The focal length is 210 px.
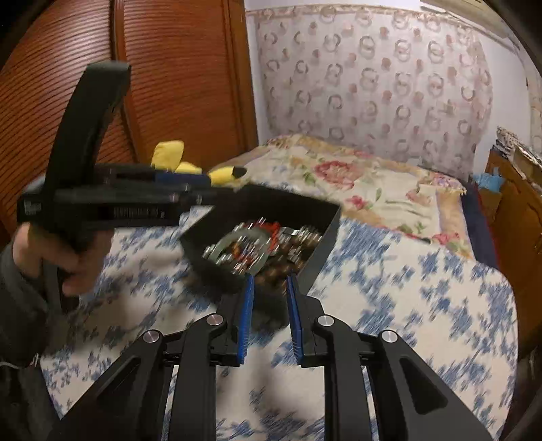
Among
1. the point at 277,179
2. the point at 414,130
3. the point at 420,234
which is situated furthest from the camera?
the point at 414,130

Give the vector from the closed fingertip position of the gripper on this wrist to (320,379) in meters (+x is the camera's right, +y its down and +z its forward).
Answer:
(0.040, 0.086, 0.005)

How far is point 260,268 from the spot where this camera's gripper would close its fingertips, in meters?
0.078

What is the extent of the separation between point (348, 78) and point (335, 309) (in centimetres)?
199.5

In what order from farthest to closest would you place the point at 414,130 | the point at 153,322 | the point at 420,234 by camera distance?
the point at 414,130 > the point at 420,234 > the point at 153,322

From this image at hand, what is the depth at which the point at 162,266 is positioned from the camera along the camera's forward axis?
0.812 ft

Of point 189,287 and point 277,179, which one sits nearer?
point 189,287

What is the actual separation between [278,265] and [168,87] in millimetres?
986

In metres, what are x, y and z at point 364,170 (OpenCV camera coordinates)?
(0.510, -0.313, 1.018)

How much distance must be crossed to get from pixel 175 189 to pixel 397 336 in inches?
5.79

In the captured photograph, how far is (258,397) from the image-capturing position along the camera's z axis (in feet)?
0.416

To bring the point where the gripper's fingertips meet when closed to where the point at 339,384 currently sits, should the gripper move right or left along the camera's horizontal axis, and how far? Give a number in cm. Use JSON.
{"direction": "right", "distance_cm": 1.9}

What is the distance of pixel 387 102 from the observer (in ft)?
4.510

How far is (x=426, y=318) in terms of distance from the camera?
15.3 centimetres

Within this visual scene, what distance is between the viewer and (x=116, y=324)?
17.7 centimetres

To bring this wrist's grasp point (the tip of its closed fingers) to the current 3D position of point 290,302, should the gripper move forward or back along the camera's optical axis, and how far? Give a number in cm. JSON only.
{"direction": "back", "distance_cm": 3.2}

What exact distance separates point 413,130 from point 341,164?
3.469 feet

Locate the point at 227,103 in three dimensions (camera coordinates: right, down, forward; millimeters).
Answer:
(-258, -756, 1078)

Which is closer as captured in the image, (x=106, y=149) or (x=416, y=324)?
(x=416, y=324)

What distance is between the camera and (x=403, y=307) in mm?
169

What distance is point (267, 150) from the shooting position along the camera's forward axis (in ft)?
4.000

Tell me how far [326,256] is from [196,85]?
1094mm

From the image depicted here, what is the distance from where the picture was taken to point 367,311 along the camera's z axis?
0.175m

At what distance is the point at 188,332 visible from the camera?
67 mm

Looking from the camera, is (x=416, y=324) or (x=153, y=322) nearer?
(x=416, y=324)

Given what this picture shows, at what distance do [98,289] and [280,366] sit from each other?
269 mm

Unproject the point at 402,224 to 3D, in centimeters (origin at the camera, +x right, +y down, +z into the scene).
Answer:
(49.4, -1.7, 66.4)
